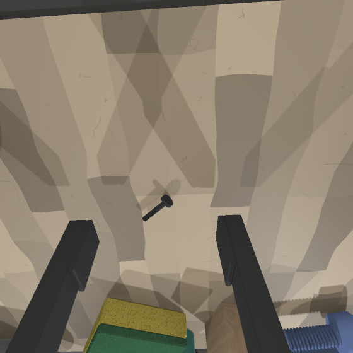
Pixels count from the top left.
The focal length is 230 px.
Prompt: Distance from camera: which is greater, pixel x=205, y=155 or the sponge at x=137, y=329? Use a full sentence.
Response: Checking pixel x=205, y=155 against the sponge at x=137, y=329, the farther from the camera turns out to be the sponge at x=137, y=329.

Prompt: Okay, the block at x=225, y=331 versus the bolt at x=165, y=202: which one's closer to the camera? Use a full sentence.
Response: Between the block at x=225, y=331 and the bolt at x=165, y=202, the one more in the foreground is the bolt.

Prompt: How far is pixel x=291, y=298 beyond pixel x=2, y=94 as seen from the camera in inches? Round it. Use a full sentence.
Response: The additional distance from the camera to pixel x=291, y=298, beyond pixel x=2, y=94, is 3 inches.

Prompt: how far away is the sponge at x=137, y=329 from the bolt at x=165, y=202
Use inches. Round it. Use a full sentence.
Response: The sponge at x=137, y=329 lies at a distance from the bolt at x=165, y=202 of about 4 inches.

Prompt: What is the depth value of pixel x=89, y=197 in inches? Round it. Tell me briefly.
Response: Pixel x=89, y=197 appears at a camera distance of 5 inches.

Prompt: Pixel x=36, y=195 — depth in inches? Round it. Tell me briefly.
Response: Pixel x=36, y=195 is at a depth of 5 inches.

